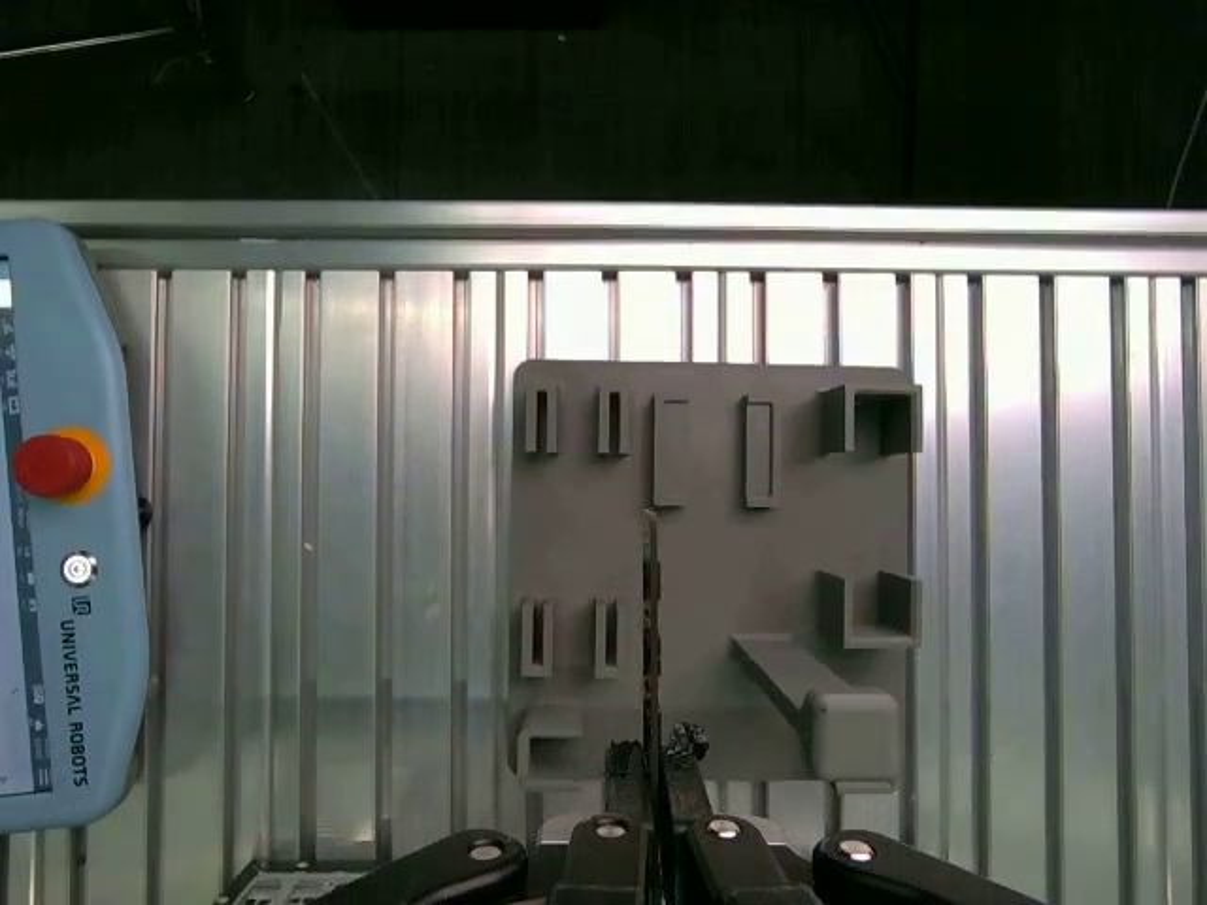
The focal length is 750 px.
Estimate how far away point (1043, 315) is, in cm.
40.5
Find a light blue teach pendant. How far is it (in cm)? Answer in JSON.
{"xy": [57, 568], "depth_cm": 35.5}
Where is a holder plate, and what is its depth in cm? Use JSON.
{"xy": [755, 568], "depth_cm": 39.0}
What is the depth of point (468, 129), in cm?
119.4
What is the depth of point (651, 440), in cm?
39.0
